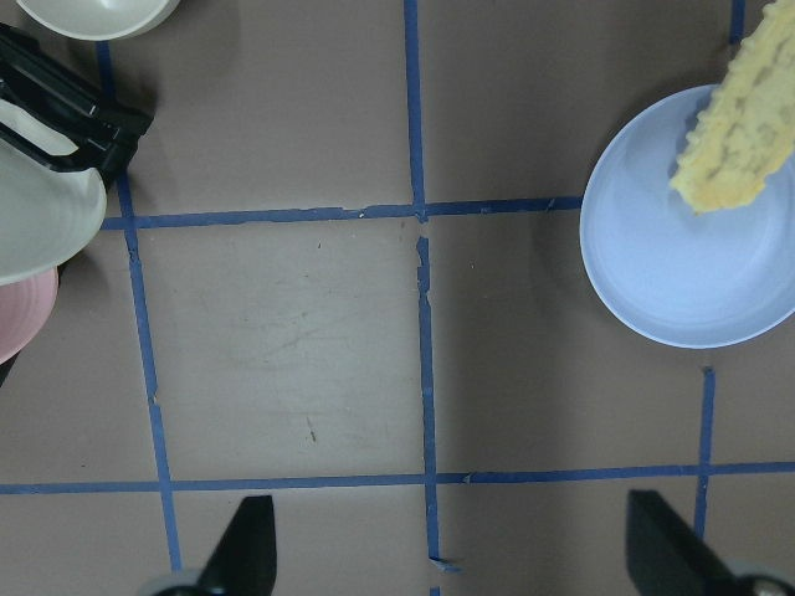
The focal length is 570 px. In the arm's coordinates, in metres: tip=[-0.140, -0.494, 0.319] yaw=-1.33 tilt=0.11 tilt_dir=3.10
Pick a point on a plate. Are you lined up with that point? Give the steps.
Plate: at (704, 279)
Spot straight below the gripper: (427, 288)
Gap right in the picture ≈ 0.225 m
Gap up in the picture ≈ 0.006 m
Picture right, in the arm's axes = (cos(yaw), sin(yaw)) = (cos(-1.33), sin(-1.33)) = (0.238, -0.971)
Picture up, in the arm's axes = (-sin(yaw), cos(yaw)) = (0.971, 0.238)
Move = gap right · picture right + gap up · picture up = 0.225 · (0.238, -0.971) + 0.006 · (0.971, 0.238) = (0.059, -0.217) m
Goal = tip + move = (-0.140, -0.494) + (0.059, -0.217) = (-0.081, -0.711) m
Distance to move = √(0.059² + (-0.217)²) = 0.225 m
Lined up (within 0.02 m)? 0.225 ≥ 0.02, so no
